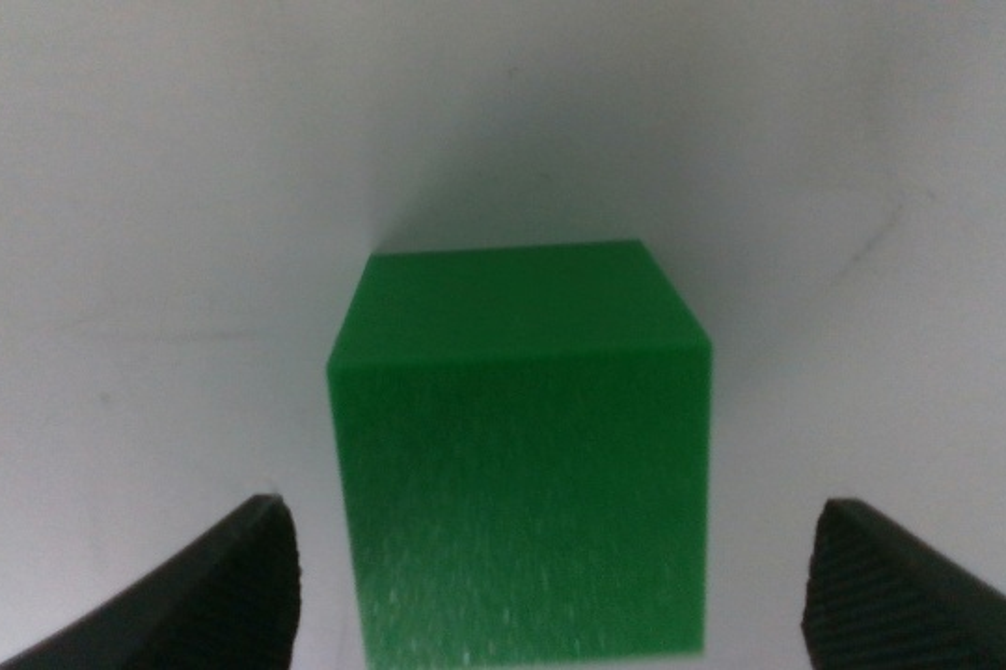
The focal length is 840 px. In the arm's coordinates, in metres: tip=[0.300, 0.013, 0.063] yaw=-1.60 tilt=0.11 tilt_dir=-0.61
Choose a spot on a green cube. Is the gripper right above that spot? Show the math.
Green cube: pixel (520, 447)
Going straight down, the gripper lands at: (550, 566)
Error right in the image ≈ -0.005 m
Error up in the image ≈ 0.022 m
Image right, in the arm's axes = (cos(yaw), sin(yaw)) = (cos(-1.60), sin(-1.60)) = (-0.029, -1.000)
Image up, in the arm's axes = (-sin(yaw), cos(yaw)) = (1.000, -0.029)
Move = error right × image right + error up × image up = -0.005 × (-0.029, -1.000) + 0.022 × (1.000, -0.029) = (0.022, 0.004) m
Target = tip + move = (0.300, 0.013) + (0.022, 0.004) = (0.322, 0.017) m
Length of the move = √(0.022² + 0.004²) = 0.022 m
Lined up (within 0.02 m)? 0.022 ≥ 0.02, so no
